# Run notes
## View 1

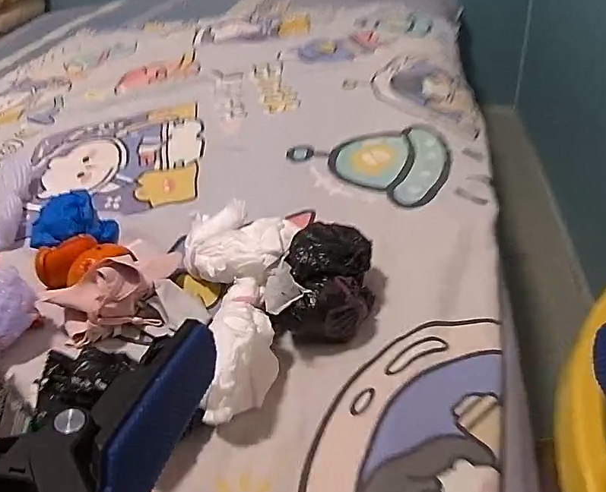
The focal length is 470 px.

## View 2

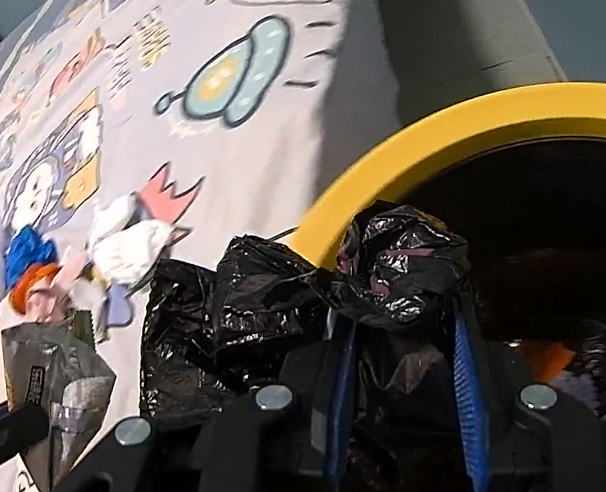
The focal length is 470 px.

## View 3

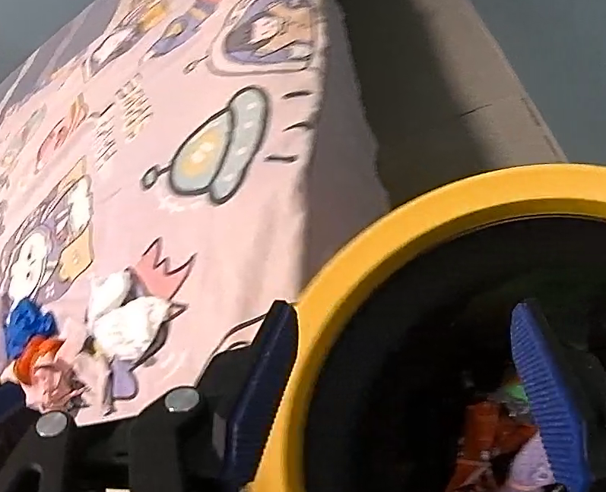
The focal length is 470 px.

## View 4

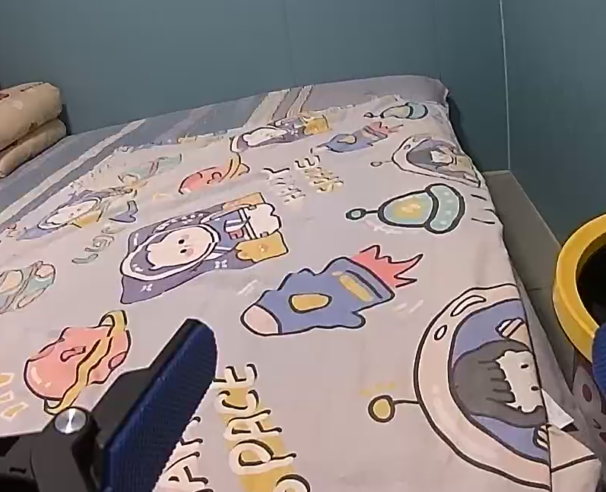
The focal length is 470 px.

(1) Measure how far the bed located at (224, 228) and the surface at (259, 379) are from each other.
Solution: Around 14.6 inches, point to point.
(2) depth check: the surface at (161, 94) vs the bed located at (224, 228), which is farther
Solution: Looks like the surface at (161, 94).
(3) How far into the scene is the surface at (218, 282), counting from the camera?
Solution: It's about 23.5 inches away.
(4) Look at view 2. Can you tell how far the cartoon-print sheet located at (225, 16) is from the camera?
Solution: It's roughly 21.2 inches from the lens.
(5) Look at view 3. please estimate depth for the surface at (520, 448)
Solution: I'd say 13.3 inches.
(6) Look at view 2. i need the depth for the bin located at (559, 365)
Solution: That's 12.3 inches.
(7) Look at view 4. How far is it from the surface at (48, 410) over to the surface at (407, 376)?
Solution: It's about 14.5 inches.
